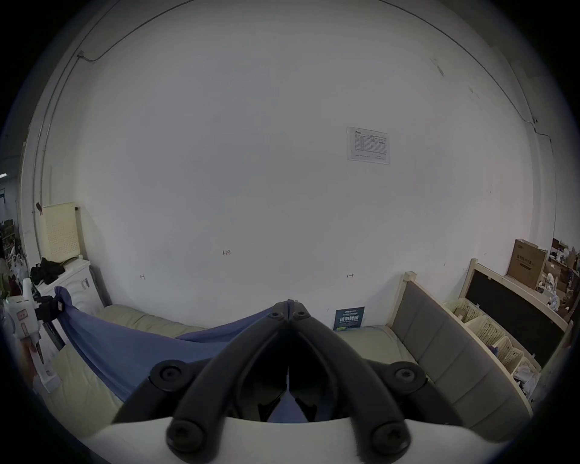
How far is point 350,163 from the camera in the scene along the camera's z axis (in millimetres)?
704

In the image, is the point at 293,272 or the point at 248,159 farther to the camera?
the point at 293,272

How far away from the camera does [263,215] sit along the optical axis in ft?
2.45

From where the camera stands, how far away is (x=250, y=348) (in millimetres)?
61

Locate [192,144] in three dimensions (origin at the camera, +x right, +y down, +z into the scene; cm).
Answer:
(-46.1, -41.4, 66.2)

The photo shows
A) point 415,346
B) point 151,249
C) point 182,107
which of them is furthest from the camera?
point 151,249

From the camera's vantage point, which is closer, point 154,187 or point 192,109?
point 192,109

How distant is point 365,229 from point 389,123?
0.56 m

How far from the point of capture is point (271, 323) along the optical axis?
8.2cm

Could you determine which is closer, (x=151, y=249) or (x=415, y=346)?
(x=415, y=346)

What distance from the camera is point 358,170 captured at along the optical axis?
0.71 metres

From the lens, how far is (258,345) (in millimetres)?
63

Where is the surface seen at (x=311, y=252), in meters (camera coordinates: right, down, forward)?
(0.098, 0.096, 0.789)

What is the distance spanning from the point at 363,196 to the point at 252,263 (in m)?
0.61

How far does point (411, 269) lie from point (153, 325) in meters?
1.60

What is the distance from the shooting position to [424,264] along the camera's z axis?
2.689ft

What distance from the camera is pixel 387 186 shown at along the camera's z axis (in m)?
0.73

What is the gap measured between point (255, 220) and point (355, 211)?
0.45 metres

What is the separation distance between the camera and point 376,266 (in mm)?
815

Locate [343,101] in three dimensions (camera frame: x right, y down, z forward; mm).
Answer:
(254, -619, 633)

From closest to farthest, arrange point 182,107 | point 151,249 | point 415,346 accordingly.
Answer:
point 415,346
point 182,107
point 151,249

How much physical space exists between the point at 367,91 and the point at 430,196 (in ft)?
2.15

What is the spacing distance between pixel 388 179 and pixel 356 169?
0.17 meters
